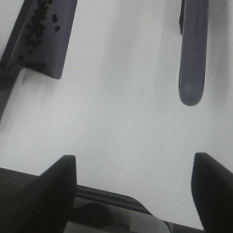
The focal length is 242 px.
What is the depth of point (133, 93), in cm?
41.4
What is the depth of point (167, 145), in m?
0.392
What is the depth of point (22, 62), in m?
0.464
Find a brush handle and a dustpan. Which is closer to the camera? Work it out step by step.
Brush handle: at (193, 63), depth ~ 26.6 cm
Dustpan: at (40, 39), depth ~ 46.5 cm
Depths: 26.6 < 46.5
Closer to the camera: brush handle
